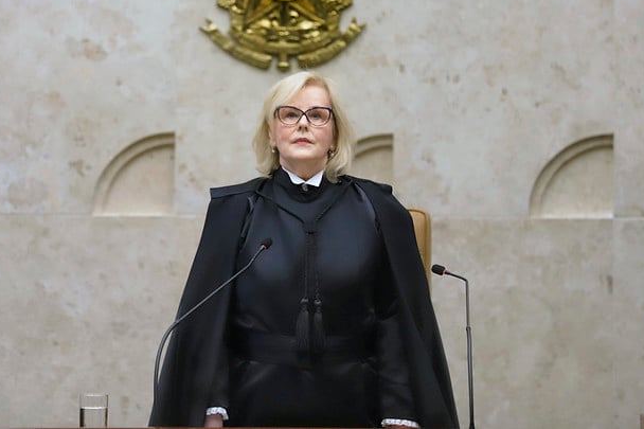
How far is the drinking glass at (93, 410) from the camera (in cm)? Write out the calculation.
Edges: (94, 393), (94, 427)
True size ≈ 7.1 cm
Size in the image = 427 - 393 = 34 px
Focal length ≈ 2650 px
Depth = focal length * true size / size in the image = 2650 * 7.1 / 34 = 553.4 cm
